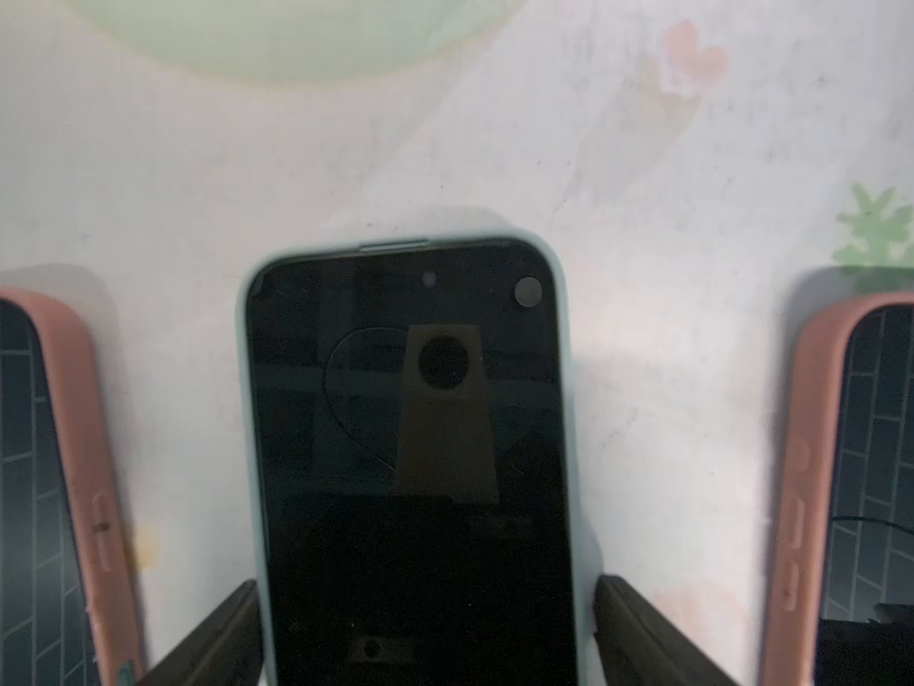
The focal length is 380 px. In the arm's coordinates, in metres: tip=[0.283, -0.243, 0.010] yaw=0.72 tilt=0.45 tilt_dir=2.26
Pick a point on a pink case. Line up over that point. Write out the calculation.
Pink case: pixel (60, 330)
Spot straight below the gripper: (430, 584)
Error right in the image ≈ -0.085 m
Error up in the image ≈ 0.059 m
Image right, in the arm's axes = (cos(yaw), sin(yaw)) = (cos(0.72), sin(0.72)) = (0.752, 0.659)
Image up, in the arm's axes = (-sin(yaw), cos(yaw)) = (-0.659, 0.752)
Move = error right × image right + error up × image up = -0.085 × (0.752, 0.659) + 0.059 × (-0.659, 0.752) = (-0.103, -0.012) m
Target = tip + move = (0.283, -0.243) + (-0.103, -0.012) = (0.180, -0.255) m
Distance to move = √((-0.103)² + (-0.012)²) = 0.104 m
Lined up before the move (within 0.02 m)? 0.104 ≥ 0.02, so no
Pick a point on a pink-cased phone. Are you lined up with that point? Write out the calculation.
Pink-cased phone: pixel (45, 651)
Spot straight below the gripper: (430, 584)
Error right in the image ≈ -0.092 m
Error up in the image ≈ -0.012 m
Image right, in the arm's axes = (cos(yaw), sin(yaw)) = (cos(0.72), sin(0.72)) = (0.752, 0.659)
Image up, in the arm's axes = (-sin(yaw), cos(yaw)) = (-0.659, 0.752)
Move = error right × image right + error up × image up = -0.092 × (0.752, 0.659) + (-0.012) × (-0.659, 0.752) = (-0.061, -0.070) m
Target = tip + move = (0.283, -0.243) + (-0.061, -0.070) = (0.222, -0.313) m
Distance to move = √((-0.061)² + (-0.070)²) = 0.093 m
Lined up (within 0.02 m)? 0.093 ≥ 0.02, so no
